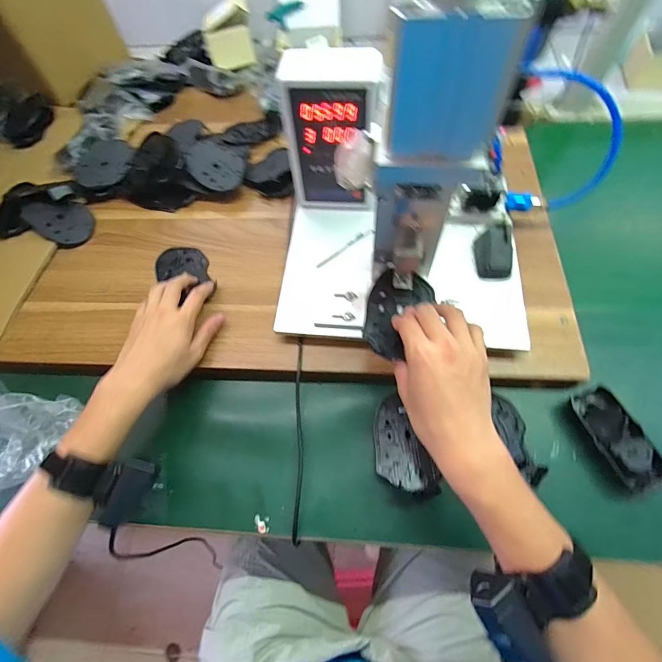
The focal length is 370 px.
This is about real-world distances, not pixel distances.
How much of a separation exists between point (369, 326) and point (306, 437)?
0.161m

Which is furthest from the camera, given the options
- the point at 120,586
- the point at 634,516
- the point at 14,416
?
the point at 120,586

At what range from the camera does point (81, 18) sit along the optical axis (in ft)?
2.296

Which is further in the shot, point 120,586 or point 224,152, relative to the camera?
point 120,586

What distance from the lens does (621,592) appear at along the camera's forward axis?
0.716 meters

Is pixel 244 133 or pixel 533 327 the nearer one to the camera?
pixel 533 327

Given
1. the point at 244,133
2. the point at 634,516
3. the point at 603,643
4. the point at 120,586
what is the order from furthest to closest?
the point at 120,586 → the point at 244,133 → the point at 634,516 → the point at 603,643

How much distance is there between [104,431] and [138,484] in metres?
0.063

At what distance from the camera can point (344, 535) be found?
40.4 centimetres

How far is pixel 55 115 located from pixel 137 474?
2.396 feet

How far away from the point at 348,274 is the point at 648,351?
404mm

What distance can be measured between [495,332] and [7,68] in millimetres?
1176

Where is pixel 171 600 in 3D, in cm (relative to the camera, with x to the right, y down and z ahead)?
(-44.2, 74.7, 101.9)

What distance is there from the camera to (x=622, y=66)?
691mm

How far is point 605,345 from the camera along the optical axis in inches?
20.55

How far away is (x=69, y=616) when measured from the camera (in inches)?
38.10

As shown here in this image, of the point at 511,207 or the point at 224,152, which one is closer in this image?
the point at 511,207

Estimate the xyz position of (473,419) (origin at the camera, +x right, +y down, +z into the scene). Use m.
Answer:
(0.120, 0.074, 0.308)

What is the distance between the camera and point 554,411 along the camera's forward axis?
0.438 m

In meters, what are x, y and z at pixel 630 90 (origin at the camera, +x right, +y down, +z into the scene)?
(0.567, -0.455, 0.696)

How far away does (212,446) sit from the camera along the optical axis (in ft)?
1.458

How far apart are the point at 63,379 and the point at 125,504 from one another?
22.1cm

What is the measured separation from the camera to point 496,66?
0.599 feet
